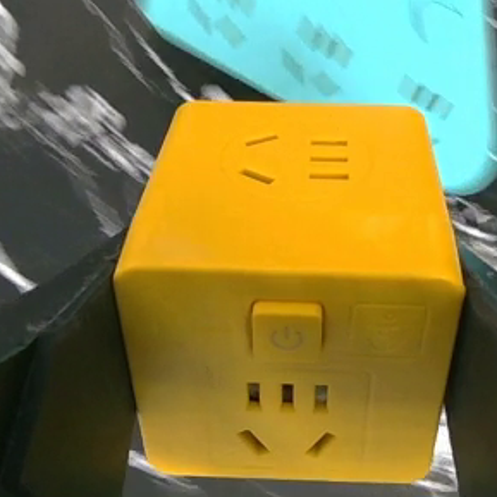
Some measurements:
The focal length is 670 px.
**The yellow cube plug at (288, 277) — how wide is it in reality? Answer in cm. Number only.**
5.8

